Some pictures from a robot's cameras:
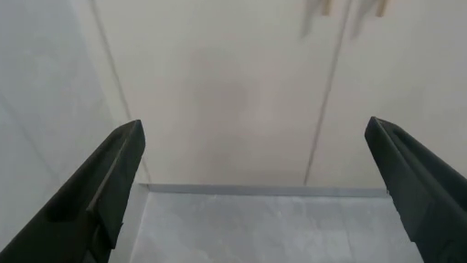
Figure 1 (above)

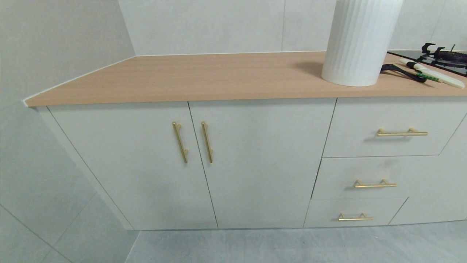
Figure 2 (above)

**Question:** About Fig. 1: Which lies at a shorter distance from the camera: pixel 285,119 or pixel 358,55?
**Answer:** pixel 358,55

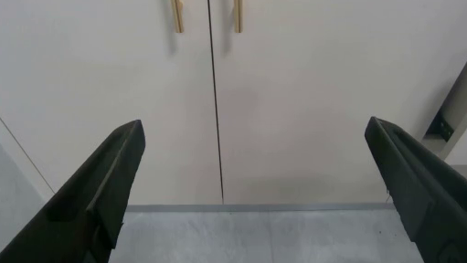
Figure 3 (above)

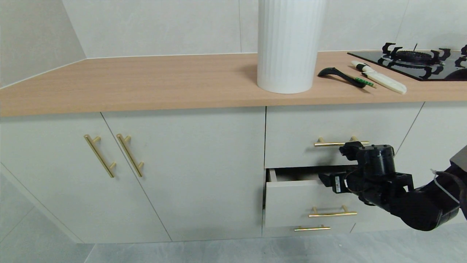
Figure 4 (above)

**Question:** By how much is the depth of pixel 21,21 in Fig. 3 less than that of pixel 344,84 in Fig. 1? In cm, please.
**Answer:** 12.7

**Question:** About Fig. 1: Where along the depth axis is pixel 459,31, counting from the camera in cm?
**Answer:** 49.0

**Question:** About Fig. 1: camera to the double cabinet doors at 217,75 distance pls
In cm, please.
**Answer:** 55.7

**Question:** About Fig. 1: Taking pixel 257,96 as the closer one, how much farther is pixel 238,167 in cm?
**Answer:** 13.7

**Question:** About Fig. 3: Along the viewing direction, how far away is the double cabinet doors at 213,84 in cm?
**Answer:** 49.5

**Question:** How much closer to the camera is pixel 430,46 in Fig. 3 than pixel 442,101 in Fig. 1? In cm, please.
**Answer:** 13.4

